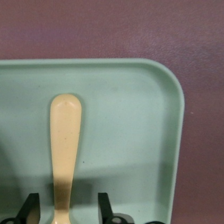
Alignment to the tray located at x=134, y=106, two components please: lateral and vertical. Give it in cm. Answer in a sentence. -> Move 4.9 centimeters to the right and 7.7 centimeters up to align with the tray located at x=134, y=106.
